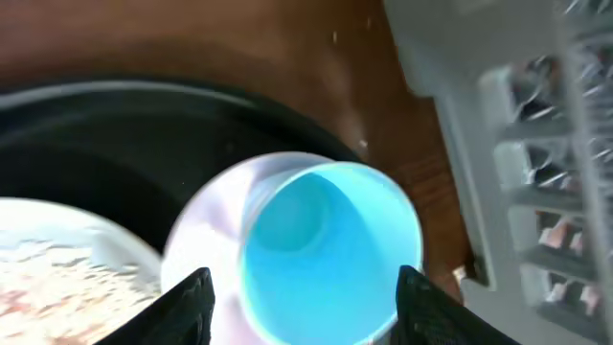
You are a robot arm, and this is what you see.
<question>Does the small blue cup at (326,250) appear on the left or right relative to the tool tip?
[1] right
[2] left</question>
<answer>1</answer>
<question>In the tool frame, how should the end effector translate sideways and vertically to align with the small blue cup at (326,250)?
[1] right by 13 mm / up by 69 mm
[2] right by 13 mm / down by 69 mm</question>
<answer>2</answer>
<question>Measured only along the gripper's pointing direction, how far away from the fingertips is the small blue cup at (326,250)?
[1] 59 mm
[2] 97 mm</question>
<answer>2</answer>
